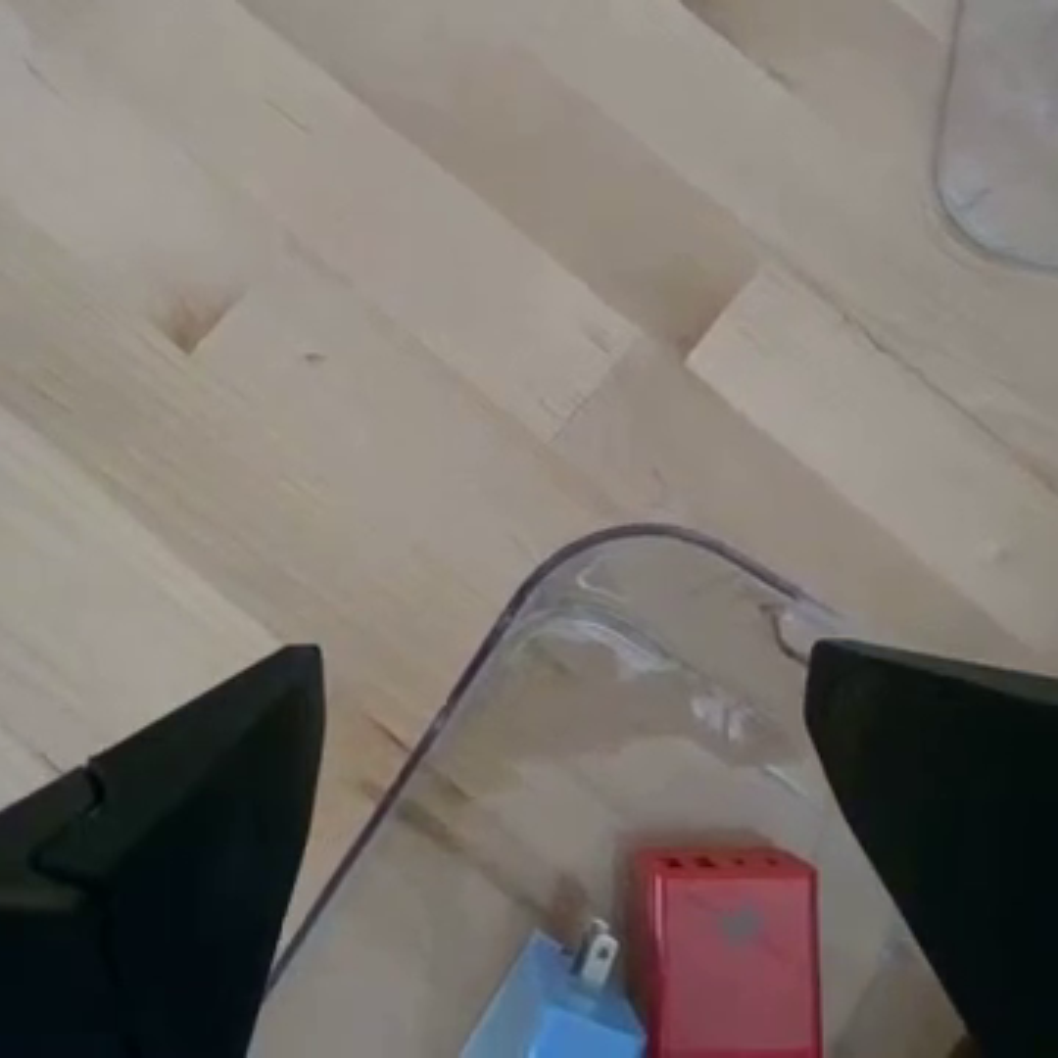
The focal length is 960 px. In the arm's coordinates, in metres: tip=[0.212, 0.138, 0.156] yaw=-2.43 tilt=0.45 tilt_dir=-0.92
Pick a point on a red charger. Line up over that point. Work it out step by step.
Red charger: at (724, 900)
Spot straight below the gripper: (510, 643)
Error right in the image: about 0.056 m
Error up in the image: about -0.068 m
Image right, in the arm's axes = (cos(yaw), sin(yaw)) = (cos(-2.43), sin(-2.43)) = (-0.757, -0.653)
Image up, in the arm's axes = (-sin(yaw), cos(yaw)) = (0.653, -0.757)
Move = error right * image right + error up * image up = 0.056 * (-0.757, -0.653) + (-0.068) * (0.653, -0.757) = (-0.087, 0.015) m
Target = tip + move = (0.212, 0.138) + (-0.087, 0.015) = (0.125, 0.153) m
Distance to move = sqrt((-0.087)^2 + 0.015^2) = 0.088 m
Already lined up (within 0.02 m)? 0.088 >= 0.02, so no
